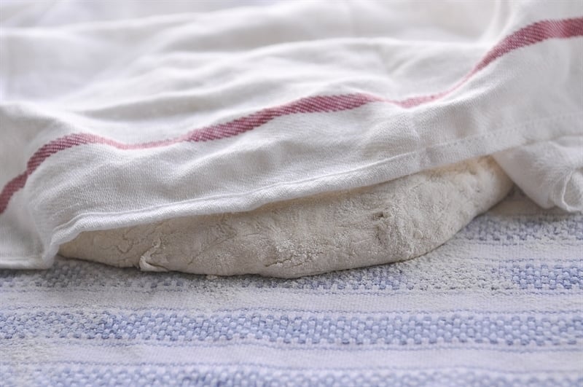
[request] Estimate the camera's range to the bread dough located at <310, 229>. (in centimeters) Roughly is fine.
[reply] 45
